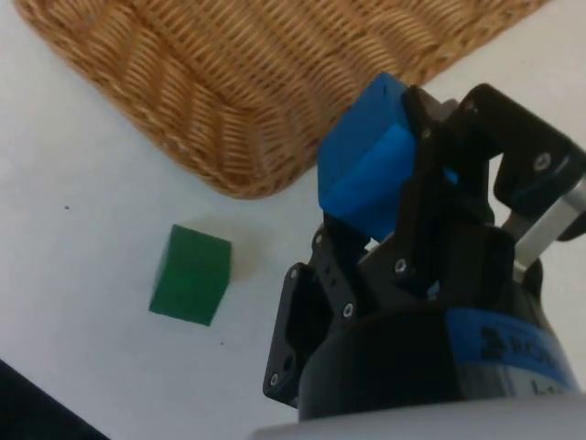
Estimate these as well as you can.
Input: Is the green block at pixel column 194, row 270 slimmer than 2 cm? (Y/N)
Output: N
Input: In the image, going from the woven wicker basket at pixel column 236, row 84 to the green block at pixel column 194, row 270, is the direction up or down?
Output: Down
Input: Camera stays still; the green block at pixel column 194, row 270 moves. Right or left to be horizontally centred?
Output: Right
